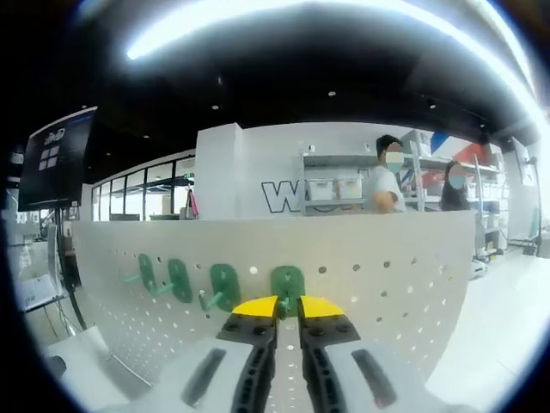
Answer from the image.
**How far back from the spot at pixel (290, 322) is the spot at pixel (384, 133) along the optical axis? Answer in m.**
about 2.33 m

**How far back from the spot at pixel (168, 254) is the spot at pixel (290, 145) along the optical axis? Answer in m.**
about 2.53 m

**How far back from the spot at pixel (198, 97) is the spot at pixel (406, 170) along the optical axis? Answer in m.**
about 0.38 m

**Please report the distance between the lens and the spot at pixel (286, 182). Answer in m.**
about 2.69 m

**If you measured straight from the spot at pixel (384, 133) to the spot at pixel (286, 182) with a ruler, what would you get? Answer in m.**
about 1.81 m

